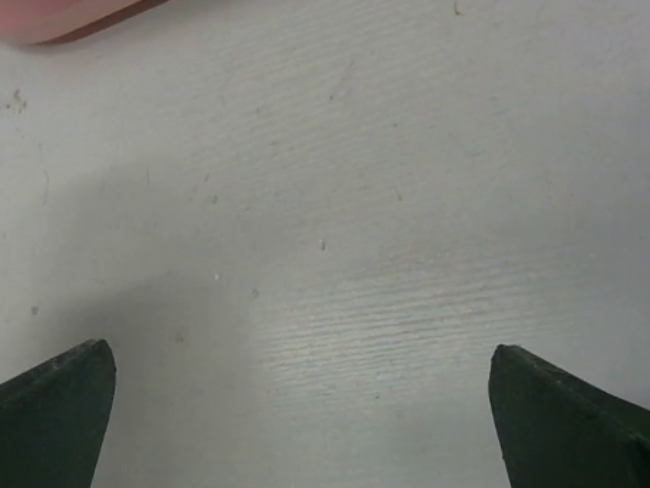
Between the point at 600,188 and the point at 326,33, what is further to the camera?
the point at 326,33

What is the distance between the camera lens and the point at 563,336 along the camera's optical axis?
0.749ft

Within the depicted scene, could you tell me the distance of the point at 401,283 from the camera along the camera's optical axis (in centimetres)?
25.6

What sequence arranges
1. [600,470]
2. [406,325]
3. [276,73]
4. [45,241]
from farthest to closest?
[45,241], [276,73], [406,325], [600,470]

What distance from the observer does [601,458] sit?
9.2 centimetres

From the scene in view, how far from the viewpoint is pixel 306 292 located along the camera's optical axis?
10.63 inches

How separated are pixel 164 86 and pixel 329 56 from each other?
91 millimetres

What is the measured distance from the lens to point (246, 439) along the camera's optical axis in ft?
0.868

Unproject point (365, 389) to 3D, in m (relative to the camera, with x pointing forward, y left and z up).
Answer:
(0.251, -0.016, -0.059)

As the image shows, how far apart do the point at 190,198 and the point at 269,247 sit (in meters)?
0.052

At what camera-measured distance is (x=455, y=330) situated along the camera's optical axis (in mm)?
243

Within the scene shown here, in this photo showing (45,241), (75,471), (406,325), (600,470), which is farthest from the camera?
(45,241)

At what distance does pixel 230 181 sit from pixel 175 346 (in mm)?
82

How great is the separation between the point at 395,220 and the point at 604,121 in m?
0.088

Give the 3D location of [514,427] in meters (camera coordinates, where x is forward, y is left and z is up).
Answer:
(0.131, -0.040, -0.039)

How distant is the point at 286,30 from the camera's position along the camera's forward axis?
11.98 inches

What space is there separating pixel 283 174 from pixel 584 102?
0.129m

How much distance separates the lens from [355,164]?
275mm

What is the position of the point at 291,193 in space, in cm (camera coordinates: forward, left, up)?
(28.4, 1.5, 2.3)

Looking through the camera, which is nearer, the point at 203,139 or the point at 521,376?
the point at 521,376

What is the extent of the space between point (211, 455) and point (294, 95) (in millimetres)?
168

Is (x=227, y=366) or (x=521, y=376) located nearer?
(x=521, y=376)

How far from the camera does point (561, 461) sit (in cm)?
10.6
